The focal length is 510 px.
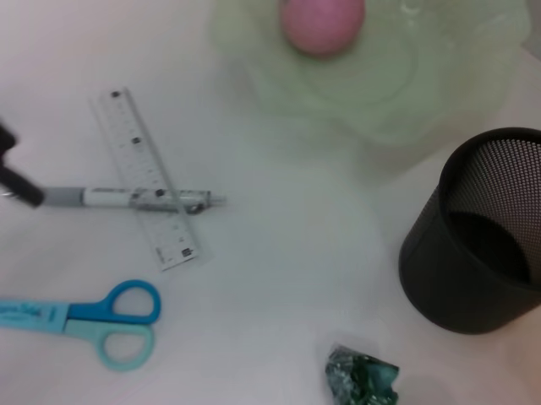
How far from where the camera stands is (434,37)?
0.410 meters

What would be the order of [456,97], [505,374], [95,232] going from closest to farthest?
[505,374] < [95,232] < [456,97]

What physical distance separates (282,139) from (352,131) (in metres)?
0.053

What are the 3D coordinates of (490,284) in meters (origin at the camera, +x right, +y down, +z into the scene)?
(0.099, 0.037, 0.237)

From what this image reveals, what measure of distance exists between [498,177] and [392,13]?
0.201 m

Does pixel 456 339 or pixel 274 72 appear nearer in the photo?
pixel 456 339

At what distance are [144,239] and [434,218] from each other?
0.190 m

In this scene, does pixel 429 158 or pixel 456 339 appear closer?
pixel 456 339

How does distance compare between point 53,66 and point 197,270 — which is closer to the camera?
point 197,270

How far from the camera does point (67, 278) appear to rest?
0.333 meters

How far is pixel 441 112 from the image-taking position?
385mm

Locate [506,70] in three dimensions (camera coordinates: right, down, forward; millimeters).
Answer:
(178, -103, 399)

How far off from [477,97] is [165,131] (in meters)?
0.236

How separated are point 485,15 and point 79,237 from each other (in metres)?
0.336

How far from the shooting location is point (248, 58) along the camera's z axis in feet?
1.348

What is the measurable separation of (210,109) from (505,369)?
266 millimetres

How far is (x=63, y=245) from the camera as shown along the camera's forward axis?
34.3 centimetres

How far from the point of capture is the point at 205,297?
326 millimetres

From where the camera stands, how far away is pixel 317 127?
0.383 m

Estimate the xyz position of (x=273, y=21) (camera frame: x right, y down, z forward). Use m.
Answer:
(-0.002, -0.145, 0.407)

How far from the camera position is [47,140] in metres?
0.380

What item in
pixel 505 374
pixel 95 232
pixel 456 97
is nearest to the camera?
pixel 505 374

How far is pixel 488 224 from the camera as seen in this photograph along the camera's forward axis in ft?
1.092
